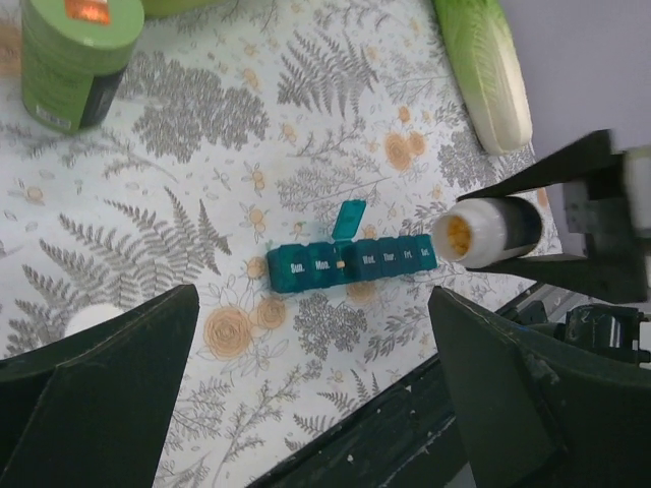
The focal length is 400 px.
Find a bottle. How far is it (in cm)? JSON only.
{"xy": [482, 233], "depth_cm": 25.9}
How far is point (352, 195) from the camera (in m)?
0.412
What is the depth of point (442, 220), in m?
0.275
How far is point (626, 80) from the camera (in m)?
0.611
